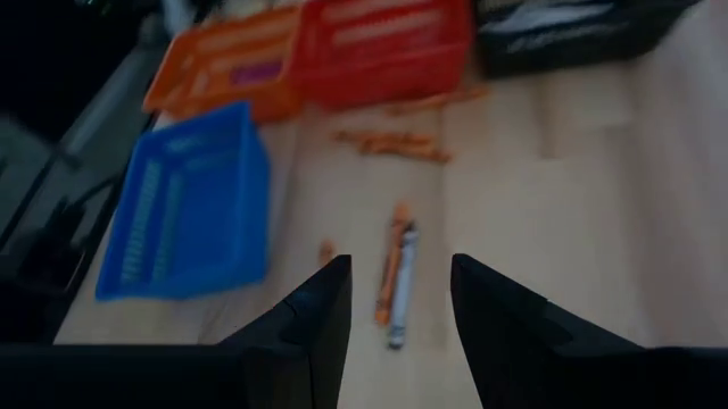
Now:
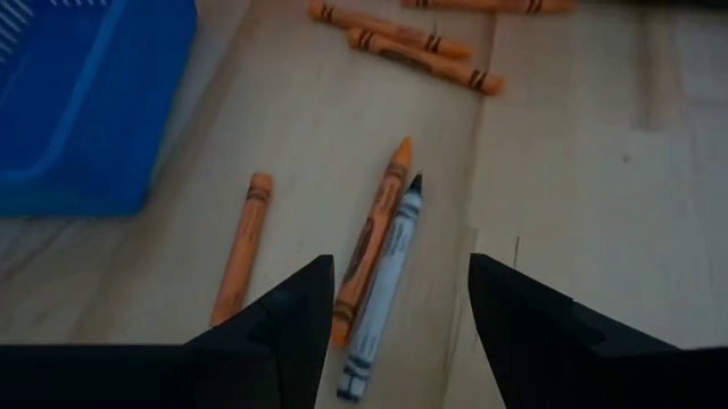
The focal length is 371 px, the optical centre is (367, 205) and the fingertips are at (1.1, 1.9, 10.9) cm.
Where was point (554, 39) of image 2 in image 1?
[481, 114]
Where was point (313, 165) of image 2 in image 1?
[352, 229]
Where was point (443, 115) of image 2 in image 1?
[420, 182]
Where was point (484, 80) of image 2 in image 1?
[440, 155]
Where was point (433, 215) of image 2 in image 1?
[424, 242]
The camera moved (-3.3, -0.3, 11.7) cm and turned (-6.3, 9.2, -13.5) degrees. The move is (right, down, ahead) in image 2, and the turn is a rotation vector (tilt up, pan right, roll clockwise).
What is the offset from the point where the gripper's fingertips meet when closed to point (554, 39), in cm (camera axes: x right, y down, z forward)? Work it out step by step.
Same point in image 1: (481, 114)
Lens distortion: small
Without the rotation = (481, 114) rotated by (6.3, -9.2, 13.5) degrees = (444, 97)
Disparity in x = 444 - 554 = -110 px
Pixels from centre = 444 - 367 = 77 px
Depth = (focal length · move right - pixels from centre · move ahead) / disparity = (371 · (-3.3) - 77 · 11.7) / (-110) = (-1224.3 - 900.9) / (-110) = -2125.2 / (-110) = 19.3 cm
Right of the camera ≈ 9.9 cm
Down from the camera ≈ -8.8 cm
From the fingertips = (right, down, depth) - fingertips = (9.9, -8.8, 19.3) - (1.1, 1.9, 10.9) = (8.8, -10.7, 8.4) cm
Between the fingers? no
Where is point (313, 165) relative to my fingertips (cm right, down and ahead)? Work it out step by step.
Same point in image 1: (352, 229)
Lens distortion: small, but the shift is too small to rely on once the turn is undone
Depth ≈ 16.4 cm
Right of the camera = (x - centre x) · depth / focal length = (313 - 367) · 16.4 / 371 = -2.4 cm
Down from the camera = (y - centre y) · depth / focal length = (165 - 205) · 16.4 / 371 = -1.8 cm
From the fingertips = (right, down, depth) - fingertips = (-2.4, -1.8, 16.4) - (1.1, 1.9, 10.9) = (-3.5, -3.7, 5.5) cm
Between the fingers? no
